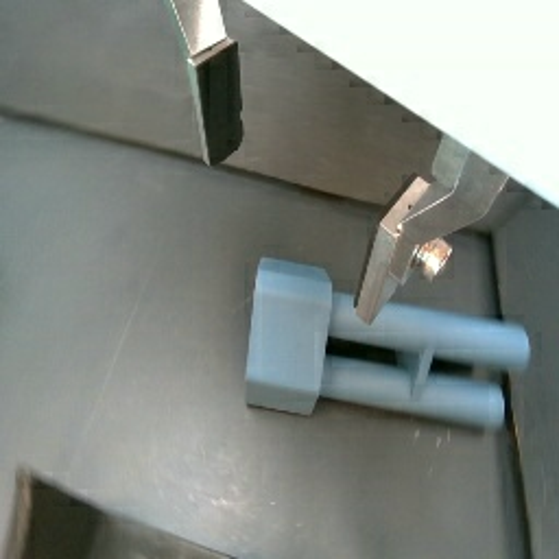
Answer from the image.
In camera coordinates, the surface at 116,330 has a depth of 23cm.
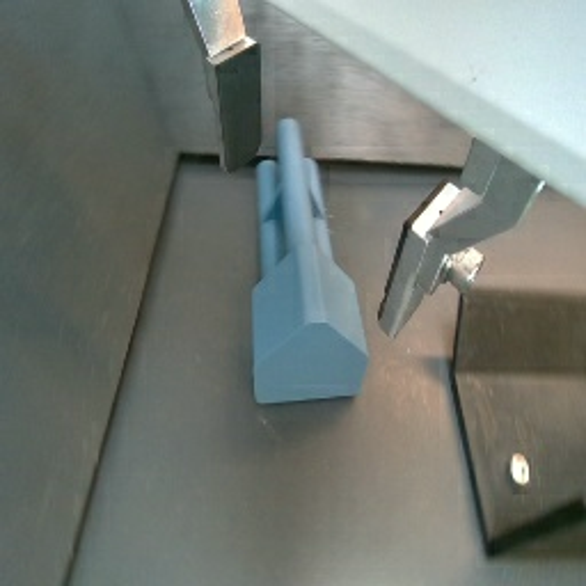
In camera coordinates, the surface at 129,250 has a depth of 24cm.
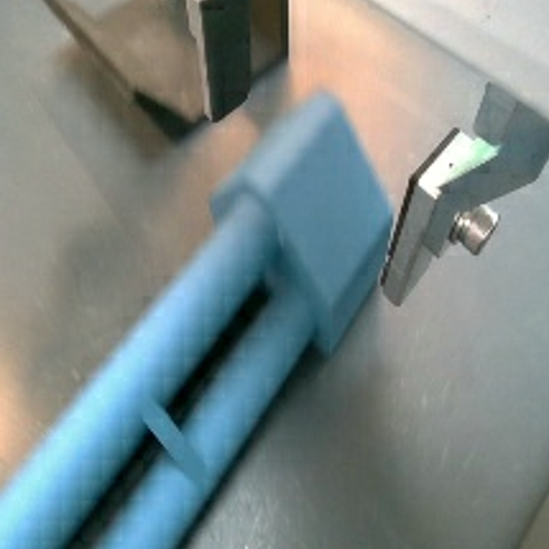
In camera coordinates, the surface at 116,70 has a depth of 20cm.
